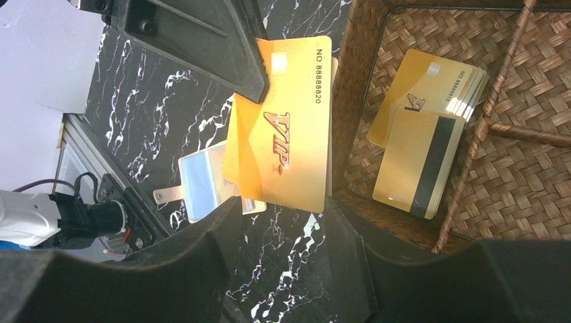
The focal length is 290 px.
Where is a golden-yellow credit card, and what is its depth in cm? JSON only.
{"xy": [431, 77], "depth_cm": 24.1}
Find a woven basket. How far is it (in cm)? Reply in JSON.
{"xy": [506, 201], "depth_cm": 23.8}
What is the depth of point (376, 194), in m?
0.270
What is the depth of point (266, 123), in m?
0.157
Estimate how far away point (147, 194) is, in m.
0.525
